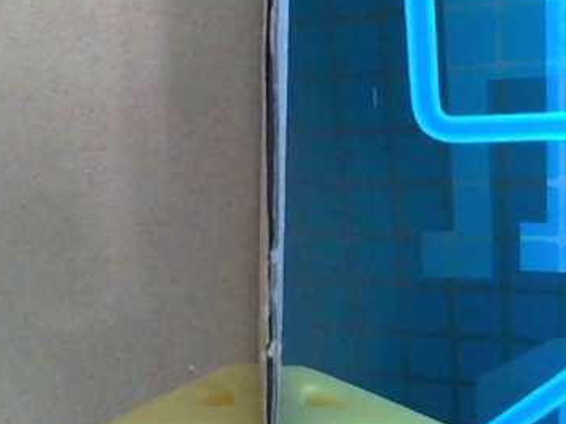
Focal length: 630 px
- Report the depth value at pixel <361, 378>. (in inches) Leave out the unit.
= 19.2
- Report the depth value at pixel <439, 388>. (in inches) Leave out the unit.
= 18.4
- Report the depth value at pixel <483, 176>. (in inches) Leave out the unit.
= 16.0
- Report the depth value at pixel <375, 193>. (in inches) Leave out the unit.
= 17.1
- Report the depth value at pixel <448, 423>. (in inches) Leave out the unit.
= 18.7
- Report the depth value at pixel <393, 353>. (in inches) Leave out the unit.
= 18.5
